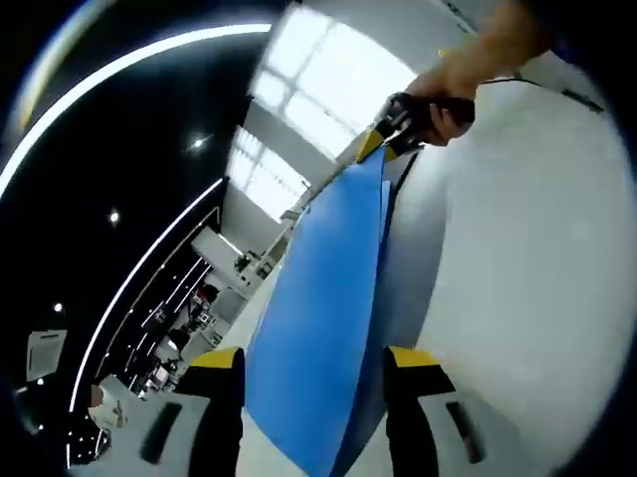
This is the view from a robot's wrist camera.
Along the camera's viewing axis, point 282,139 is 10 feet out.
Seen from the camera, point 250,168 lies at a depth of 13 feet.
Point 313,135 appears at a camera distance of 9 feet.
Looking at point 464,378 and point 458,163, what sits nearer the lens is point 464,378.
Comparing how far point 279,139 and point 468,147 are from the camera, the farther is point 279,139.
